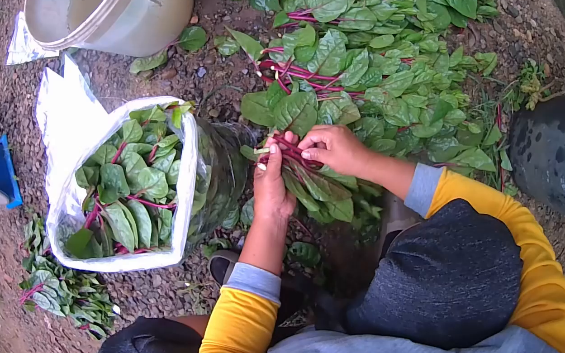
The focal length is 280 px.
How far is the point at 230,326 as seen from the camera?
32.8 centimetres

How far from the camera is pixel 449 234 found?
0.681 feet

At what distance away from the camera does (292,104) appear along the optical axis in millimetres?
486

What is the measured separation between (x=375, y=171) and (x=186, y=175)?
0.872 feet

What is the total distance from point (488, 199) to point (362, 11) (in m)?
0.427

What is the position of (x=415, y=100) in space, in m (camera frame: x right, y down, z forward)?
(0.265, -0.145, 0.490)

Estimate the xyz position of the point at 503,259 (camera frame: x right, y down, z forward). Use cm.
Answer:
(17.3, 6.8, 15.9)

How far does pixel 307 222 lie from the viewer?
61.5 centimetres

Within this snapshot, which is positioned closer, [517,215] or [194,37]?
[517,215]

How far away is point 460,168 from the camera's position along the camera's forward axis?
54.9 centimetres

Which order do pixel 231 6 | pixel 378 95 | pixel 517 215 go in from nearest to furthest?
pixel 517 215
pixel 378 95
pixel 231 6

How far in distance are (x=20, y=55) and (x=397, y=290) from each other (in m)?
1.297

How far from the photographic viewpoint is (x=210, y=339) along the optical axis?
12.76 inches

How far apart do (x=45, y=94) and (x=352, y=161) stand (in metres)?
0.885

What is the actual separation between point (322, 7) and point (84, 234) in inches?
25.47

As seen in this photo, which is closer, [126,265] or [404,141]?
[126,265]

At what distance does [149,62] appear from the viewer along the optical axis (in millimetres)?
556

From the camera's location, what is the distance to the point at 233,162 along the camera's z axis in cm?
50.5

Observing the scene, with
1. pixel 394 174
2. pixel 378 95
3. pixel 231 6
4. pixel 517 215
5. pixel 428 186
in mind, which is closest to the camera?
pixel 517 215

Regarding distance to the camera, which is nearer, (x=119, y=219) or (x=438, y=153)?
(x=119, y=219)

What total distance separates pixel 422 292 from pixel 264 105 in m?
0.438

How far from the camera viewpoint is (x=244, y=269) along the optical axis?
1.247 feet

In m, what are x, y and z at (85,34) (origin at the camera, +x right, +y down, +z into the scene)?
(-0.303, -0.214, 0.304)
